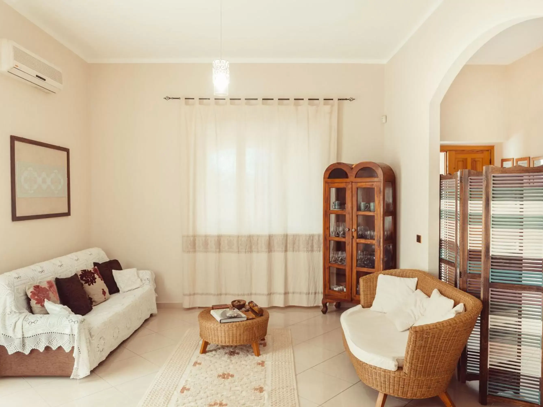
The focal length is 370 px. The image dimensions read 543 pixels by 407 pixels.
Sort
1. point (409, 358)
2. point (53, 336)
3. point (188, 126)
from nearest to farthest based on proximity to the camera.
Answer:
point (409, 358) → point (53, 336) → point (188, 126)

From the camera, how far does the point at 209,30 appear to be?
3762 mm

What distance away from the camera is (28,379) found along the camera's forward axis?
9.50ft

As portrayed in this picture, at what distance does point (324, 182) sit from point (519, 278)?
229 cm

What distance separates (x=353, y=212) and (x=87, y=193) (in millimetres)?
3178

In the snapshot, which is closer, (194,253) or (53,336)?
(53,336)

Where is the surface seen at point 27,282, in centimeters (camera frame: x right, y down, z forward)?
(-200, 65, 304)

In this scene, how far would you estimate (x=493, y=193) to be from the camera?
2.54m

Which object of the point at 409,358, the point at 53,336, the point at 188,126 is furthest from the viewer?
the point at 188,126

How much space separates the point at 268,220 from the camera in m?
4.58

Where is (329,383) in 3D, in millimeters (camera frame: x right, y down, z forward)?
(438, 1366, 2831)

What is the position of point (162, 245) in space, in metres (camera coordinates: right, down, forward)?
(-1.36, 0.52, 4.64)

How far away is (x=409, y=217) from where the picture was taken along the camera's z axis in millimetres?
3837

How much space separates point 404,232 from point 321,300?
53.3 inches

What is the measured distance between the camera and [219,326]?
312cm

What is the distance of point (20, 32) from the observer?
3.31 m

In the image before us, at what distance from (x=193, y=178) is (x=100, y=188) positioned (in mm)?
1187

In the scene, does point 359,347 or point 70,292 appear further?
point 70,292

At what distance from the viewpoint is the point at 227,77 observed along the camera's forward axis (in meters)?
2.90

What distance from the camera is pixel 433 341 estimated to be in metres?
2.28

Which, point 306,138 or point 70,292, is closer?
point 70,292

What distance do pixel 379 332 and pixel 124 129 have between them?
369cm

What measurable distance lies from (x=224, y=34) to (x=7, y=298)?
3.08m
